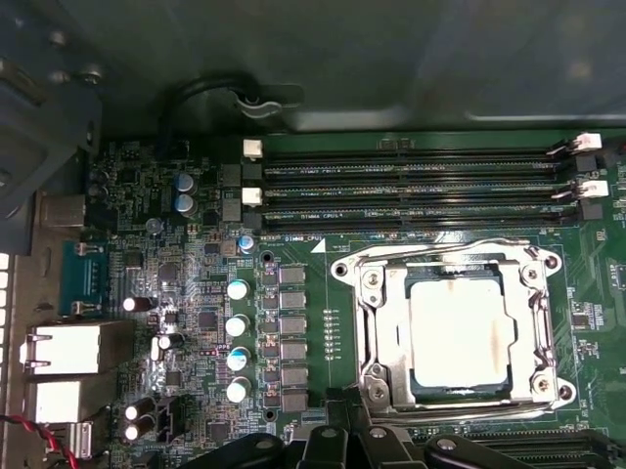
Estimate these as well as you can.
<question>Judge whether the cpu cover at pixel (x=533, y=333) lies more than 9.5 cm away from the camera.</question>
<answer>Yep.</answer>
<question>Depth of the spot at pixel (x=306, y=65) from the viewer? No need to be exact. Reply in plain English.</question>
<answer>Approximately 13 cm.</answer>
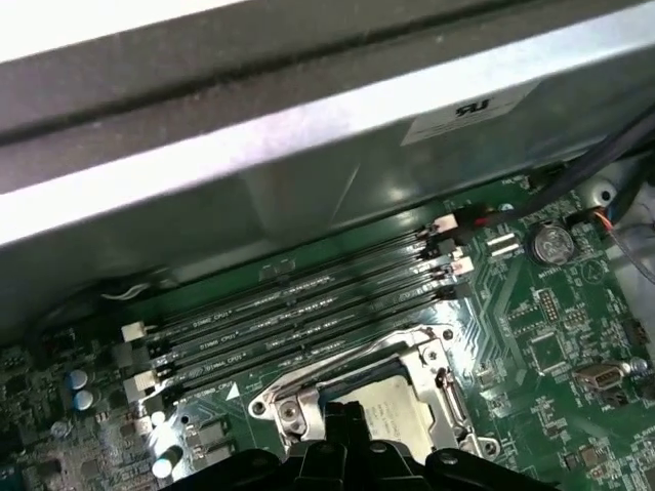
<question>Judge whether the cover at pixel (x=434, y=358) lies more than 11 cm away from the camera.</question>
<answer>Yep.</answer>
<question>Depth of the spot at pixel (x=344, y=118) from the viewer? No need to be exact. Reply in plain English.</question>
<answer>Approximately 5 cm.</answer>
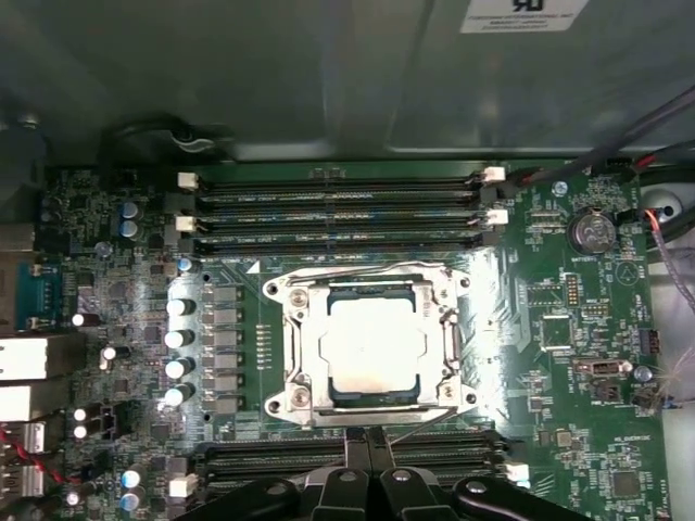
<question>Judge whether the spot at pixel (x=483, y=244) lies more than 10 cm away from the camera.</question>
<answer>Yep.</answer>
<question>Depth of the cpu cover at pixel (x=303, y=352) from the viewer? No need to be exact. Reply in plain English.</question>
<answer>Approximately 20 cm.</answer>
